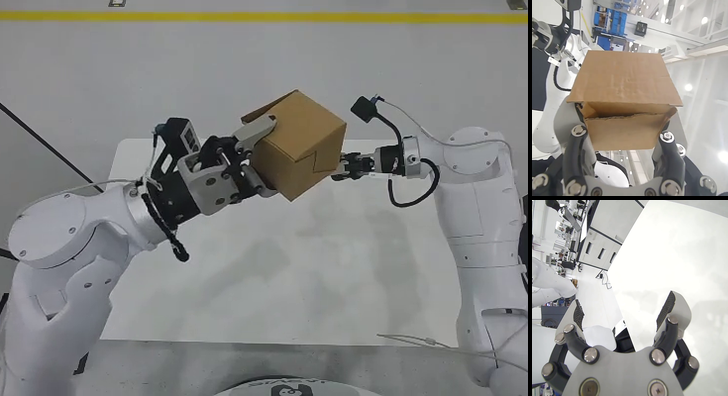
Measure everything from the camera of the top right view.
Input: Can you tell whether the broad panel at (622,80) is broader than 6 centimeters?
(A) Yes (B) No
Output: (A)
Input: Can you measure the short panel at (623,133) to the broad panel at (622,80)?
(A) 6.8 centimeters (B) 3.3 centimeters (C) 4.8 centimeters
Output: (C)
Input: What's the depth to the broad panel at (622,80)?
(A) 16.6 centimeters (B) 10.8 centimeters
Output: (B)
